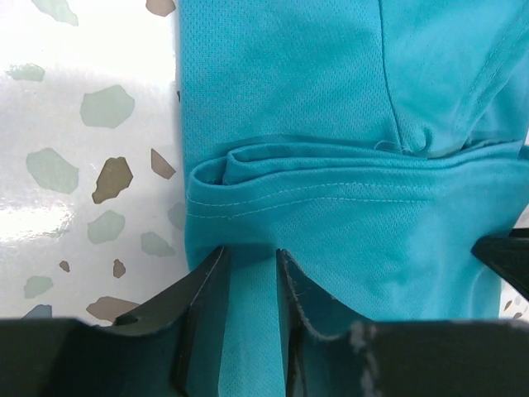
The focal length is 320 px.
Is the teal cloth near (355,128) further left than the gripper is?
Answer: no
How far is the teal cloth from where the picture was taken? Tell me briefly.
Answer: It's roughly 15.1 cm from the lens.
